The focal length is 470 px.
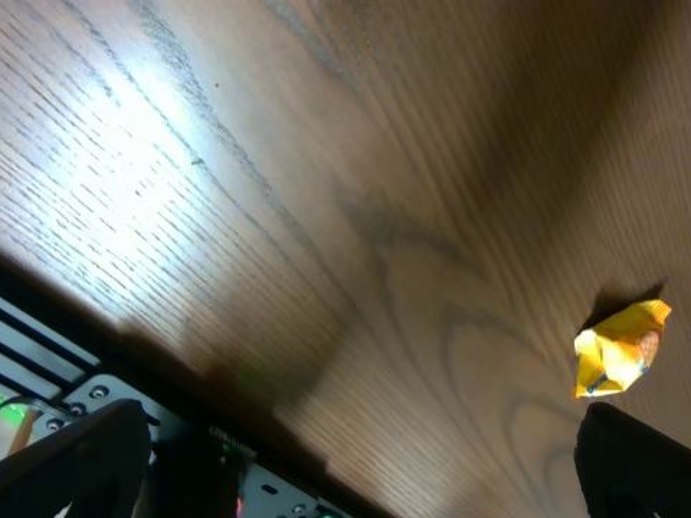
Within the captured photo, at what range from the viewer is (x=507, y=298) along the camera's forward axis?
0.32 metres

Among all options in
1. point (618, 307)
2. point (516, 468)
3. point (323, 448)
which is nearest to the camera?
point (618, 307)

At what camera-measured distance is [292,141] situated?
238mm

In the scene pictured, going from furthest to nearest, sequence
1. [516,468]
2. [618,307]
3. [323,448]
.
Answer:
[516,468] → [323,448] → [618,307]

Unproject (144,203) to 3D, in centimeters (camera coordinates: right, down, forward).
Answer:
(-10.4, -2.9, 24.4)

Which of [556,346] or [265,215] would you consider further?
[556,346]

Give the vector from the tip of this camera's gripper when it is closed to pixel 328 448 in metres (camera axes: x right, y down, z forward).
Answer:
(-0.015, 0.116, 0.275)

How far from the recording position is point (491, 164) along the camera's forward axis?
0.26 metres

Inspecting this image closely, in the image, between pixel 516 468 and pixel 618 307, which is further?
pixel 516 468

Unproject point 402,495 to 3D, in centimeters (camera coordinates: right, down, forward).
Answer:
(5.2, 21.6, 42.2)

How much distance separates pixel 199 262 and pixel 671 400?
42.0 centimetres

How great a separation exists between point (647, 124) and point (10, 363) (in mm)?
381

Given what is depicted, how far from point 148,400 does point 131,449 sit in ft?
0.68

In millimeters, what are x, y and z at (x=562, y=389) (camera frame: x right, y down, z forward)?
(177, 107, 376)

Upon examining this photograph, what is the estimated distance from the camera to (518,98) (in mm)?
243

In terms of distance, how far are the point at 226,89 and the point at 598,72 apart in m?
0.19

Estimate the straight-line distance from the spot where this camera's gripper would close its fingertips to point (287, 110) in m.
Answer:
0.17

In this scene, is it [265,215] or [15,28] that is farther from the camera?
[265,215]

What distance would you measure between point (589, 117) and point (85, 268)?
0.29m

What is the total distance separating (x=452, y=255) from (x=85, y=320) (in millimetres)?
222

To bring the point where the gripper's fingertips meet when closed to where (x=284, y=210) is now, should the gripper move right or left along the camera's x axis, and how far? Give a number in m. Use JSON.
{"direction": "left", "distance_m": 0.035}

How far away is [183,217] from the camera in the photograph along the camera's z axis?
0.25 metres

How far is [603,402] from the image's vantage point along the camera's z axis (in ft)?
1.28

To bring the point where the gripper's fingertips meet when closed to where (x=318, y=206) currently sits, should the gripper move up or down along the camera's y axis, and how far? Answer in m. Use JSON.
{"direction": "up", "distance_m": 0.063}

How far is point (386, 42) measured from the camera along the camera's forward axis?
219 millimetres

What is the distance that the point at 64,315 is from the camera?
26.5 centimetres

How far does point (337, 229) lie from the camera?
0.880 feet
